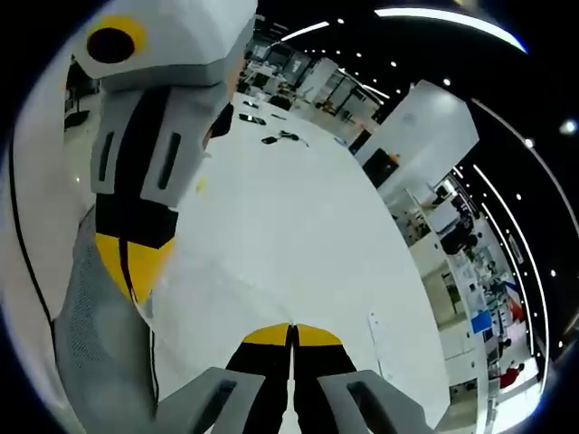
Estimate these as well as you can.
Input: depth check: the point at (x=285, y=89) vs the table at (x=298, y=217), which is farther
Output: the point at (x=285, y=89)
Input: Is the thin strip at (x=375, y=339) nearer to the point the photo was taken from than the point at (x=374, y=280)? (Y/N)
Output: Y
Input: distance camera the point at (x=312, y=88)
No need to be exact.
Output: 443 centimetres
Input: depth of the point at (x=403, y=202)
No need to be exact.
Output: 265 centimetres
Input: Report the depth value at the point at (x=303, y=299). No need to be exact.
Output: 45 centimetres
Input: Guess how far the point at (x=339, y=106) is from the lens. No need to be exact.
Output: 485 centimetres
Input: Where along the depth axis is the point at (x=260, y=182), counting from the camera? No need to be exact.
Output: 63 centimetres
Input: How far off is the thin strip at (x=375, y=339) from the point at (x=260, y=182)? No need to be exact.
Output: 64 centimetres
